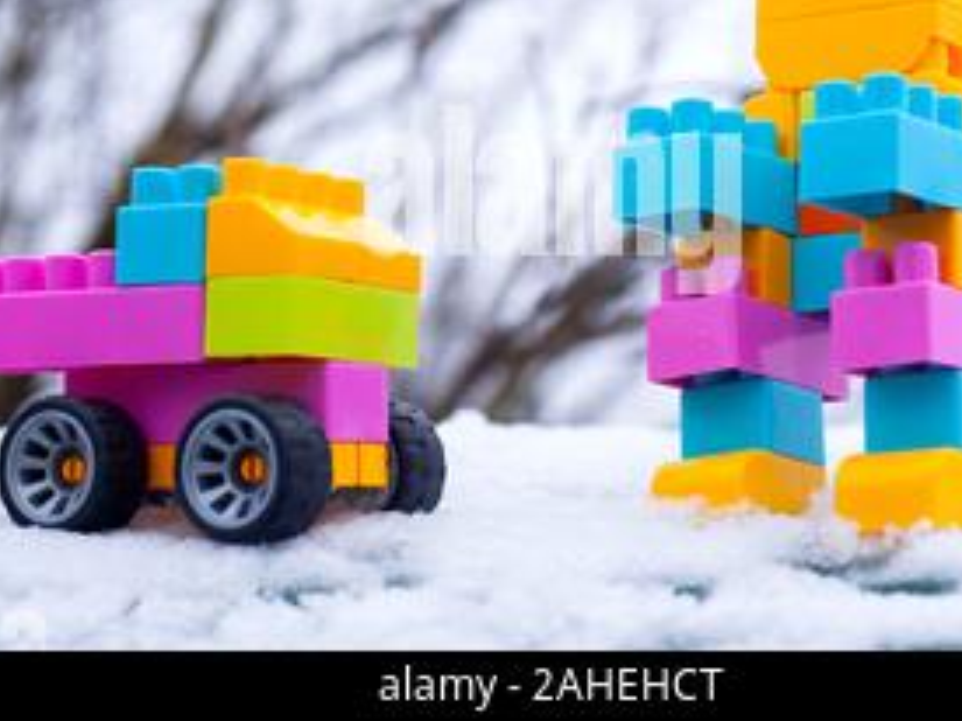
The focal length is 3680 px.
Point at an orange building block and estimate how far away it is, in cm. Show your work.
Position in the image: (302, 229)
Edge pixels: (211, 204), (421, 264)
Size in the image = sqrt((421 - 211)**2 + (264 - 204)**2) = 218 px
True size ~ 6.9 cm
Distance = focal length * true size / size in the image = 3680 * 6.9 / 218 = 116.5 cm
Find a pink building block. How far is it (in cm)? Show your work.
Position in the image: (274, 379)
Edge pixels: (68, 390), (386, 397)
Size in the image = sqrt((386 - 68)**2 + (397 - 390)**2) = 318 px
True size ~ 10.1 cm
Distance = focal length * true size / size in the image = 3680 * 10.1 / 318 = 116.9 cm
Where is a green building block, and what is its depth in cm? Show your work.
Position in the image: (309, 320)
Edge pixels: (208, 313), (418, 327)
Size in the image = sqrt((418 - 208)**2 + (327 - 313)**2) = 210 px
True size ~ 6.6 cm
Distance = focal length * true size / size in the image = 3680 * 6.6 / 210 = 115.7 cm
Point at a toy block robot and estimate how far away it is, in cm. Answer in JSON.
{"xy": [841, 239], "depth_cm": 119.4}
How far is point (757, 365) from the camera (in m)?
1.183
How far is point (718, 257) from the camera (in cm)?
118.6
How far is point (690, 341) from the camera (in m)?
1.185
